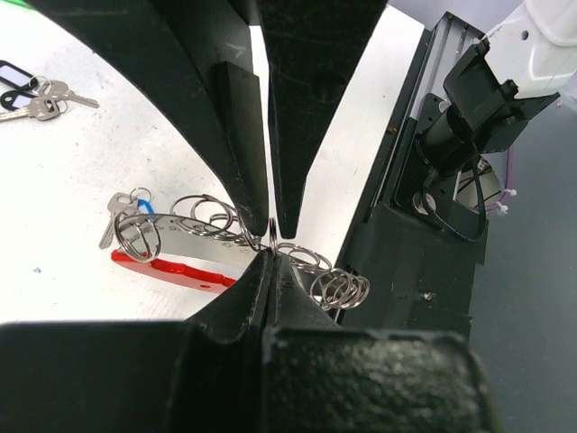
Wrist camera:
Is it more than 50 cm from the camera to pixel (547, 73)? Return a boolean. false
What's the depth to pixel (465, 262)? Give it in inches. Around 15 in.
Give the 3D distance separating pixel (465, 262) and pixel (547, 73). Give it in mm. Best guess: 201 mm.
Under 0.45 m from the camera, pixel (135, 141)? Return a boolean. true
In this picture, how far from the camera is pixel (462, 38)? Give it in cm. It's about 58 cm away.
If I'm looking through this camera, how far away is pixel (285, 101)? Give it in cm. Close to 8 cm.
